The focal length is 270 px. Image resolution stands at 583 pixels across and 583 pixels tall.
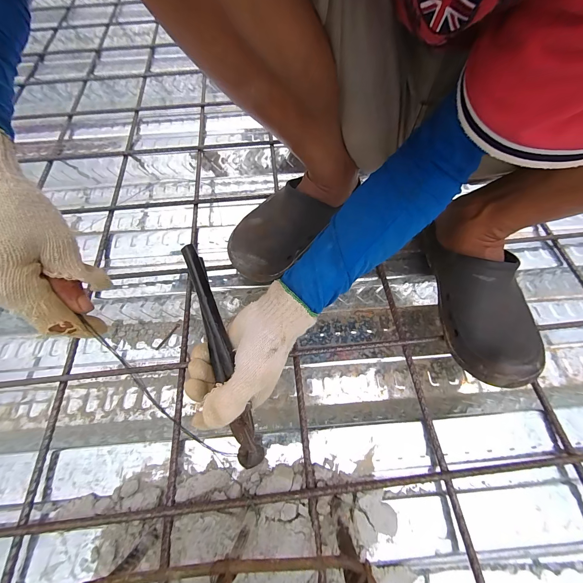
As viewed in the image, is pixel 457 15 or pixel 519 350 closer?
pixel 457 15

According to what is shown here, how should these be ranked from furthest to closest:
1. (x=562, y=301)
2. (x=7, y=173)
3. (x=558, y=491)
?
(x=562, y=301)
(x=558, y=491)
(x=7, y=173)

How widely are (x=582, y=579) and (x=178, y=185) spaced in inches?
33.65

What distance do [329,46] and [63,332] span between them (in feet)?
1.04

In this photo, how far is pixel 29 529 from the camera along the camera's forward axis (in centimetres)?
27.4

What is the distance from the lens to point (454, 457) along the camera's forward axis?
0.33 meters

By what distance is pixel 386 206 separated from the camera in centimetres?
27.9

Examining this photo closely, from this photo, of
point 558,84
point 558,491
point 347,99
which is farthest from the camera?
point 558,491

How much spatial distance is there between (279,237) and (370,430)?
0.28m

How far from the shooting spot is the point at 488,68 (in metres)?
0.18

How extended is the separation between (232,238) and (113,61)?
0.74 m

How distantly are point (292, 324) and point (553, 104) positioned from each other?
0.25m

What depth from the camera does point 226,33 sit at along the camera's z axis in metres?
0.18

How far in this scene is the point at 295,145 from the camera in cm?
32.2

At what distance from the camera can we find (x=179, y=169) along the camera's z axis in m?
0.60

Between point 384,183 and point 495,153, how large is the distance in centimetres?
9.7

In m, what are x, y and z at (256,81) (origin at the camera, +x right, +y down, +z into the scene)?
(-0.028, -0.166, 0.217)

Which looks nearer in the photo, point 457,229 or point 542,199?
point 542,199

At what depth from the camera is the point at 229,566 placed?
0.19 metres

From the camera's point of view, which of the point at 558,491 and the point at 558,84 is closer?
the point at 558,84

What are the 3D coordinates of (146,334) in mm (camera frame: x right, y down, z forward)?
(-235, 69, 444)

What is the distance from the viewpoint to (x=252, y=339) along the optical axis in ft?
0.92

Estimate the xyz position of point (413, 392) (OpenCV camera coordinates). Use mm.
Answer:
(177, 147, 398)
